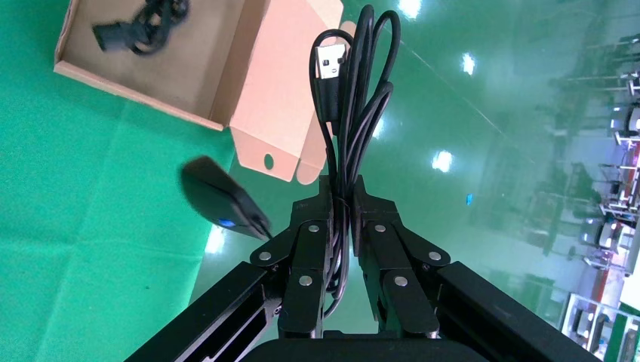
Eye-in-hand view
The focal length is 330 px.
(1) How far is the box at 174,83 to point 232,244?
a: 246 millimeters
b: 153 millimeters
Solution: a
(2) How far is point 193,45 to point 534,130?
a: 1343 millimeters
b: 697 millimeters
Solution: a
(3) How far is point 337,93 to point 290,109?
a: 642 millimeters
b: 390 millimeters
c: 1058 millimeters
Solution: b
